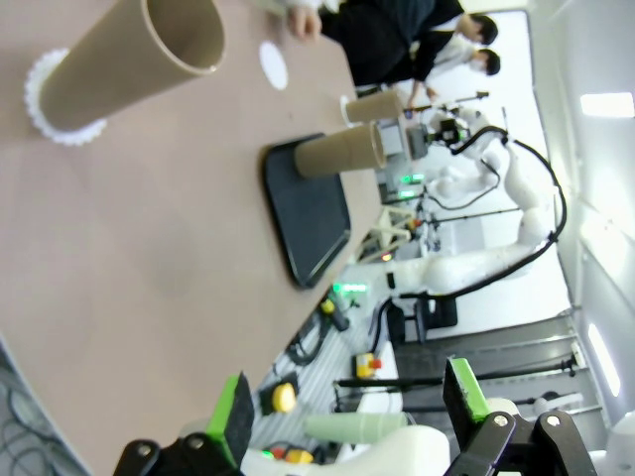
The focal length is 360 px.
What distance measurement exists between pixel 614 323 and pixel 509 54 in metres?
3.21

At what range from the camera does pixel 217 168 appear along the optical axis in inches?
18.23

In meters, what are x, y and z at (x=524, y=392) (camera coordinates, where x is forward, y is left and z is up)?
(3.191, -2.210, -1.585)

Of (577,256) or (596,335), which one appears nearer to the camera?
(596,335)

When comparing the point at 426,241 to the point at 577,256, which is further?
the point at 577,256

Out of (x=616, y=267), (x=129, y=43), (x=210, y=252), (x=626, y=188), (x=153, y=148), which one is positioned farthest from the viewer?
(x=616, y=267)

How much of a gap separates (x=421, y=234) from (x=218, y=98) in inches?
95.41

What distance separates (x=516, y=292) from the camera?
368.3 centimetres

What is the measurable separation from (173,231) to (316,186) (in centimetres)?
41.7

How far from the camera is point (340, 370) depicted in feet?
3.75

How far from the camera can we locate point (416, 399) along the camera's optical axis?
254.6 cm

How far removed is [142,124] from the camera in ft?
1.13

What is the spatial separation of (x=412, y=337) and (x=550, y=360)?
194.0cm

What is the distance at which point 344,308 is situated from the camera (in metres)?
1.13

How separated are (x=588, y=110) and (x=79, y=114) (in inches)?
163.37

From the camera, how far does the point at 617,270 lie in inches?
112.77

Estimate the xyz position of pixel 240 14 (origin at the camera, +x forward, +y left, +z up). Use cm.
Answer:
(54.1, 13.5, 40.6)

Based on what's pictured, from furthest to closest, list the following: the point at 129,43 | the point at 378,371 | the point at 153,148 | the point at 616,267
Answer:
1. the point at 616,267
2. the point at 378,371
3. the point at 153,148
4. the point at 129,43

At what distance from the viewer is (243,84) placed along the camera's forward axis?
53.8 cm

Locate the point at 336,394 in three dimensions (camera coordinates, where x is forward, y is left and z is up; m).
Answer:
(1.074, -0.062, -0.474)

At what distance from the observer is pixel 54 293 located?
241 mm

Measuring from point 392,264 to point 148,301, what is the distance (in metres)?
0.93

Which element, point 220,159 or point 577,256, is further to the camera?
point 577,256
